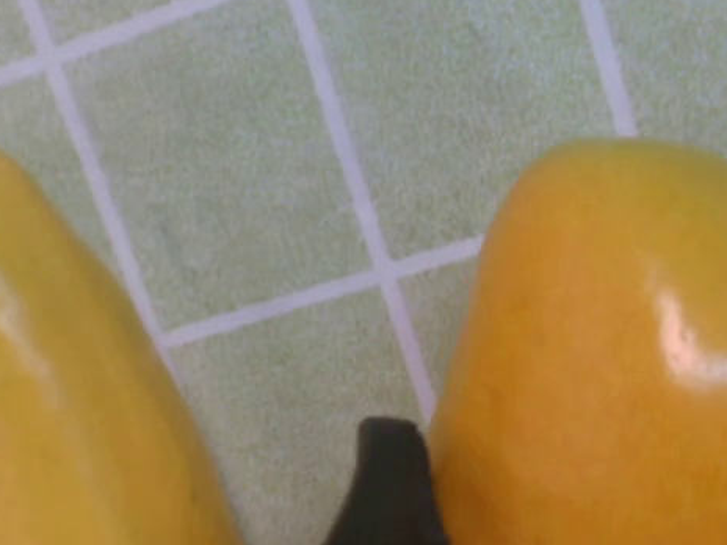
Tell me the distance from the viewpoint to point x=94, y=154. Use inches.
5.8
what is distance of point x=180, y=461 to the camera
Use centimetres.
13.3
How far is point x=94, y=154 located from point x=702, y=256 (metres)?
0.093
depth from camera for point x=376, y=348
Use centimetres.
14.8
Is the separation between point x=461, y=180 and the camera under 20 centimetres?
yep
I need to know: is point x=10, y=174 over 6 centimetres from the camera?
yep
